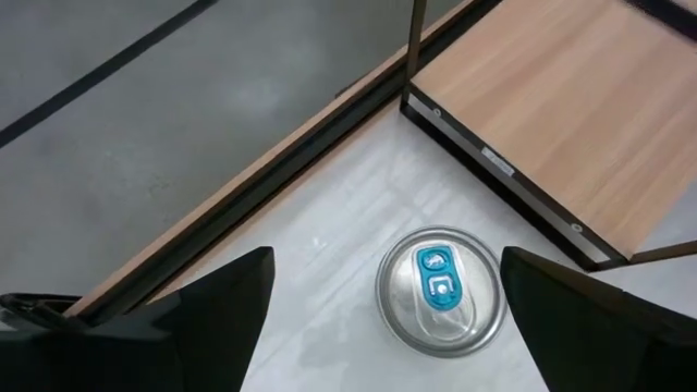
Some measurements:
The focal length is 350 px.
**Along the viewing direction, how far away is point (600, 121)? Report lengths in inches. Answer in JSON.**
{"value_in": 10.0}

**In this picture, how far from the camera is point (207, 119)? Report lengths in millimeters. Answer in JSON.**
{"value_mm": 1296}

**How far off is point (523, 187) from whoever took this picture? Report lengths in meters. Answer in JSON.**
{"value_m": 0.266}

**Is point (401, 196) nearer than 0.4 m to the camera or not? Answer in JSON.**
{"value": true}

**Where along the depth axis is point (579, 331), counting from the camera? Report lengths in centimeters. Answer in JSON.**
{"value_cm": 7.3}

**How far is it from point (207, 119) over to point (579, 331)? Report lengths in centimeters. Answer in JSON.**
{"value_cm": 139.1}

